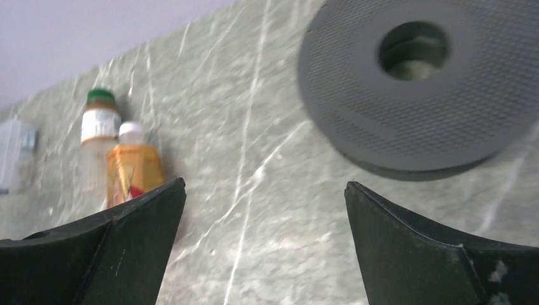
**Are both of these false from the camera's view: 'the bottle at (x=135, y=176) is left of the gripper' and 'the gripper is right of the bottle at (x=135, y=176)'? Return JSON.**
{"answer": "no"}

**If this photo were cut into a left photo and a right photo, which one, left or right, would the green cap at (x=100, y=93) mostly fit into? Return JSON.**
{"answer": "left"}

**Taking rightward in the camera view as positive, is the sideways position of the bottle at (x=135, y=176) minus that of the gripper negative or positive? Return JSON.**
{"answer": "negative"}

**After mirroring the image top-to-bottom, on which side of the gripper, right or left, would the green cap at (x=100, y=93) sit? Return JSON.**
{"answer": "left"}

